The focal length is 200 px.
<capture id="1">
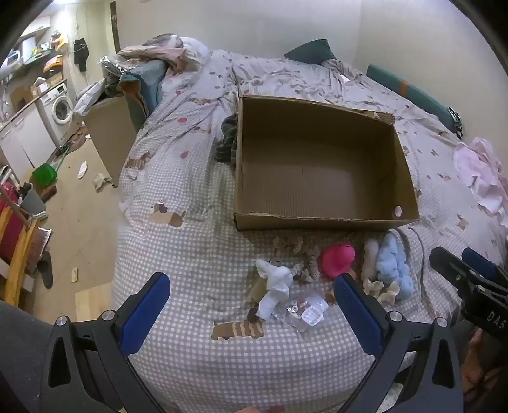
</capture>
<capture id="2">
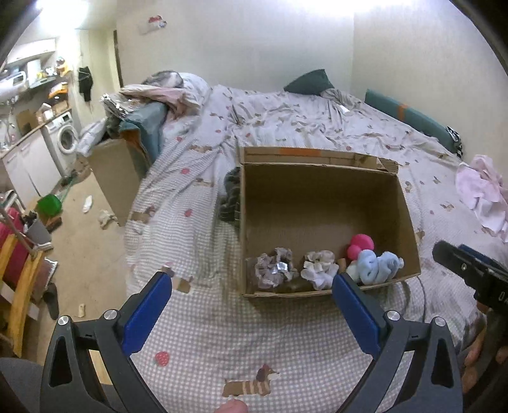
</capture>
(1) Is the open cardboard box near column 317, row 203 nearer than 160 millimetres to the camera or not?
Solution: no
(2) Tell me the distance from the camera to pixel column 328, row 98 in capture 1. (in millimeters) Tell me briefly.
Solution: 735 millimetres.
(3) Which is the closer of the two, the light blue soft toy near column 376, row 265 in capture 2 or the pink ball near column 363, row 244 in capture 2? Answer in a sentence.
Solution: The light blue soft toy is nearer the lens.
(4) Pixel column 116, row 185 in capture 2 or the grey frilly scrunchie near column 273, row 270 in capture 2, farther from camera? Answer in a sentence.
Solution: Pixel column 116, row 185 in capture 2 is the more distant one.
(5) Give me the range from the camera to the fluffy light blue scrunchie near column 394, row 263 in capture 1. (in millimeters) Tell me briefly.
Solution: Around 206 millimetres.
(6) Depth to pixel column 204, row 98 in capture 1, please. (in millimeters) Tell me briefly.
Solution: Maybe 541 millimetres.
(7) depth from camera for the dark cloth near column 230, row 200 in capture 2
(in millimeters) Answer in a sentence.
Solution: It's 386 millimetres away.
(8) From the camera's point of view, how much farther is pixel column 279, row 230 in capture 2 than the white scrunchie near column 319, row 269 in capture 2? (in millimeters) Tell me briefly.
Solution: 73 millimetres.
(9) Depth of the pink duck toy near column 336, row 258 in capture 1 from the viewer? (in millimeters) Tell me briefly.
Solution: About 239 millimetres.
